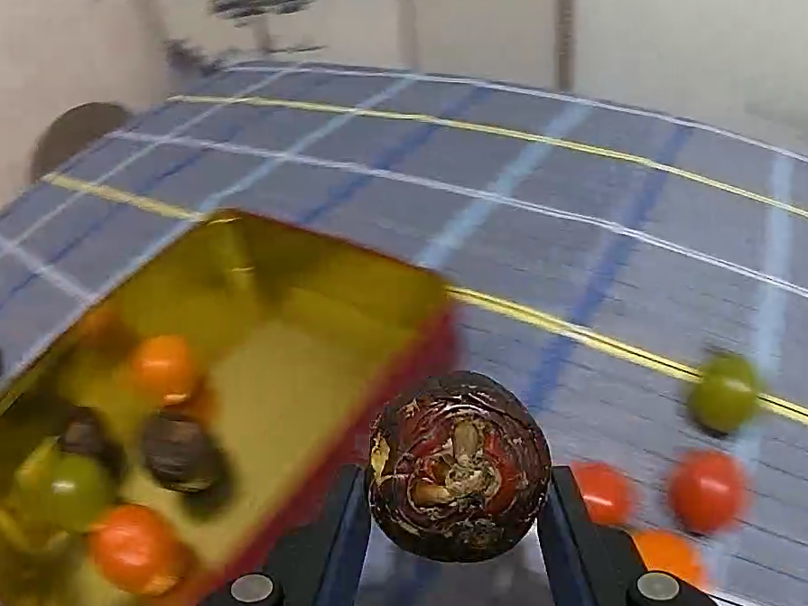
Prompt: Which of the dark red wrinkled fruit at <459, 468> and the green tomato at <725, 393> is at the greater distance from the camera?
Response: the green tomato

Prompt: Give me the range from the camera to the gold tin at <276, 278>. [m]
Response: about 0.333 m

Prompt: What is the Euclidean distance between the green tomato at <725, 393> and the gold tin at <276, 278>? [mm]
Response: about 262 mm

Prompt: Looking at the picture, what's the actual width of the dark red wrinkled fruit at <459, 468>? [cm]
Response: about 3.7 cm

